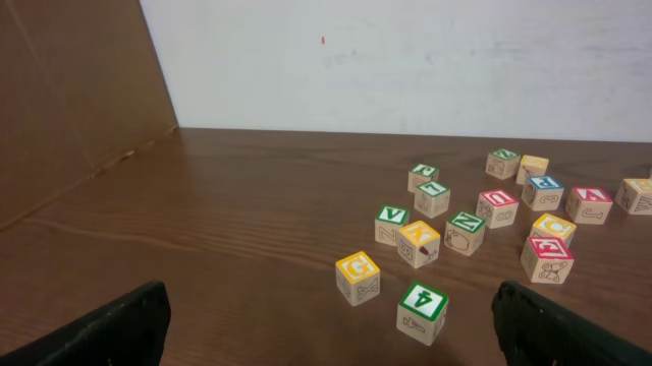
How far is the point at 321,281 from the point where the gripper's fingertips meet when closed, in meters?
0.235

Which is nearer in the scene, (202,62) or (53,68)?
(53,68)

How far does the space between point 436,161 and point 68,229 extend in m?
0.521

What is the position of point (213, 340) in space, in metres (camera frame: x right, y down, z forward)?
(-0.096, 0.131, 0.274)

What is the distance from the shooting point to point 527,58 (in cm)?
50.0

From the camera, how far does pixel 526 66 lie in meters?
0.506

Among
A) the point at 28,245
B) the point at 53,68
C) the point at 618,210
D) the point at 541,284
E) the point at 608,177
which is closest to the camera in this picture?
the point at 541,284

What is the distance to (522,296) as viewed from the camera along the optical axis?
3.26 inches

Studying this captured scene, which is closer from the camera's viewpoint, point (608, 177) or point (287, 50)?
point (608, 177)

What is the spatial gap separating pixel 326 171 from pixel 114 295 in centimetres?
30.8

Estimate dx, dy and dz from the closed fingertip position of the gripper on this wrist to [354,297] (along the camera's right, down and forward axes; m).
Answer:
(0.023, 0.065, 0.191)

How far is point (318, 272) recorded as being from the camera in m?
0.331

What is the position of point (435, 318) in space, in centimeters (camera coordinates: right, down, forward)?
(7.9, 10.0, 24.3)

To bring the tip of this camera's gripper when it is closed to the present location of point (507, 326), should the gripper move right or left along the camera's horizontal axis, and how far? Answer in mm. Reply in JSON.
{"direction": "right", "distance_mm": 49}

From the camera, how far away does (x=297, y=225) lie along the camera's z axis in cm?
40.0

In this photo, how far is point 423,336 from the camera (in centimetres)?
25.4

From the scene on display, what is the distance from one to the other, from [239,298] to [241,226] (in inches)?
4.45

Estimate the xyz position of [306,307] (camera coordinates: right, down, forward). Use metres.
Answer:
(-0.020, 0.111, 0.296)

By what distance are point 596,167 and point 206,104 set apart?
2.251ft

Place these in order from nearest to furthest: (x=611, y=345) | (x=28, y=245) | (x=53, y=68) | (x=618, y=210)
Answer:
(x=611, y=345), (x=618, y=210), (x=28, y=245), (x=53, y=68)

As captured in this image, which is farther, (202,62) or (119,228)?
(202,62)

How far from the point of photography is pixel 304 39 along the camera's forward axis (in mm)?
570

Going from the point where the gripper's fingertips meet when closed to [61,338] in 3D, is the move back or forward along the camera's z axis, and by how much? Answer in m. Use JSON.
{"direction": "back", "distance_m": 0.033}

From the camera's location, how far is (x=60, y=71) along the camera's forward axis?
494mm

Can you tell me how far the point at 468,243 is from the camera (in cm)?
32.7

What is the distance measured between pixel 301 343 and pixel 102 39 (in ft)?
1.933

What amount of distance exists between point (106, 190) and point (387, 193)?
0.429m
